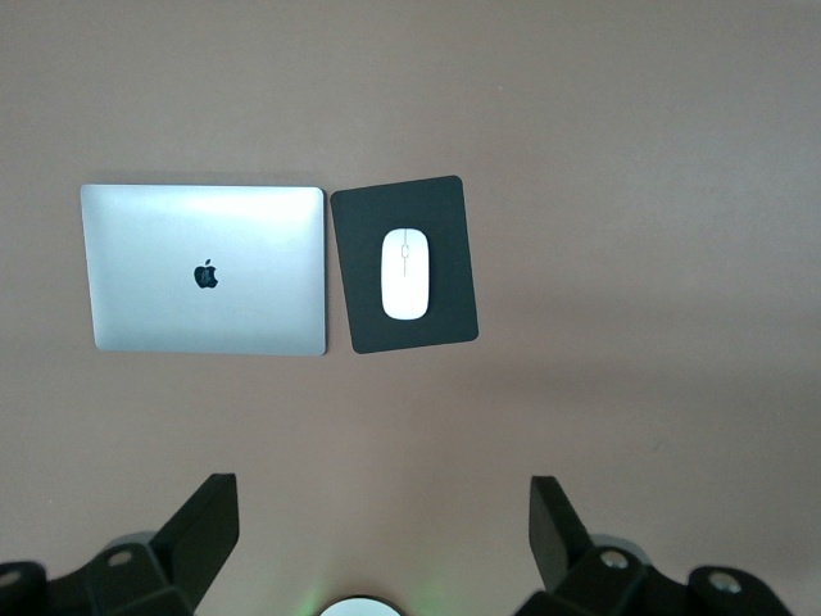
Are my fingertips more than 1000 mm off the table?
no

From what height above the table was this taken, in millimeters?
632 mm

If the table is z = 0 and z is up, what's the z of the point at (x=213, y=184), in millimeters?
0 mm

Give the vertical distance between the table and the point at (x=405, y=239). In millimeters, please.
20 mm

